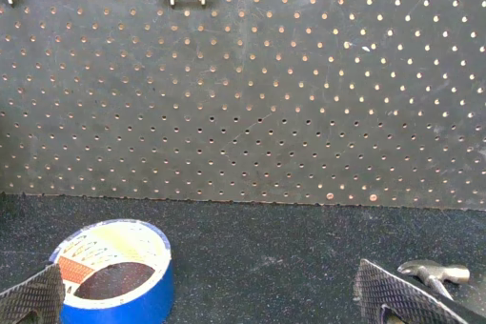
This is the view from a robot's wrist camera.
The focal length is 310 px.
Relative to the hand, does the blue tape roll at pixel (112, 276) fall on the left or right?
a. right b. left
b
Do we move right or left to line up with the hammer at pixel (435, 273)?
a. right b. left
a
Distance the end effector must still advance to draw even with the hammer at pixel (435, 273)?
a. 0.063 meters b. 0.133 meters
b
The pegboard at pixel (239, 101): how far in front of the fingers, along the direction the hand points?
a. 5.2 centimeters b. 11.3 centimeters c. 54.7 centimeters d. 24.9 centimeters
d
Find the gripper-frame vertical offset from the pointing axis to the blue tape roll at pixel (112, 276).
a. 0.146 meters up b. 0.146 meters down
b
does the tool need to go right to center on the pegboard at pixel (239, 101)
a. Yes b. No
a
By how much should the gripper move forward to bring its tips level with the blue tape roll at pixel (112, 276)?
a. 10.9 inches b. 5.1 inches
b
